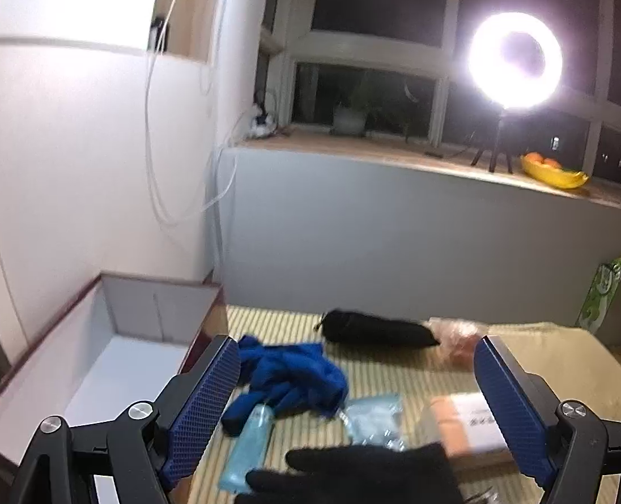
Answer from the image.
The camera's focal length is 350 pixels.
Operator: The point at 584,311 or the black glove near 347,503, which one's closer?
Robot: black glove near 347,503
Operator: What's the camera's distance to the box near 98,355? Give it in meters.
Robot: 0.403
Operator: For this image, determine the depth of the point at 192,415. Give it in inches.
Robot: 3.5
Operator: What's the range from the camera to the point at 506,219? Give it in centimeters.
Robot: 79.0
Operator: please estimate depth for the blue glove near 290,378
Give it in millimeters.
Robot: 363
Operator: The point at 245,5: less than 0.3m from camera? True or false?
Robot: False.
